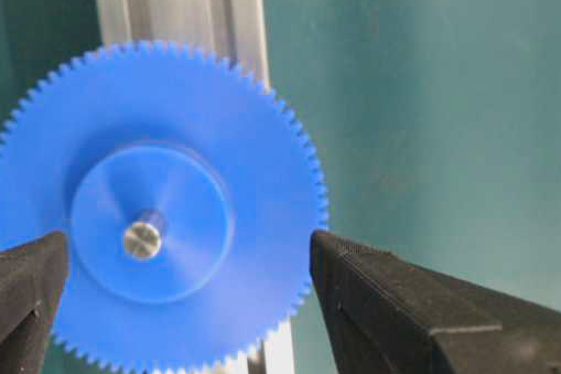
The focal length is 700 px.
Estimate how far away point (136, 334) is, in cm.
25.7
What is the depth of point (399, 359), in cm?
10.7
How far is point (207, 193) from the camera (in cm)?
23.5
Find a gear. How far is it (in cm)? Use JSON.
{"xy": [180, 177], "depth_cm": 23.4}
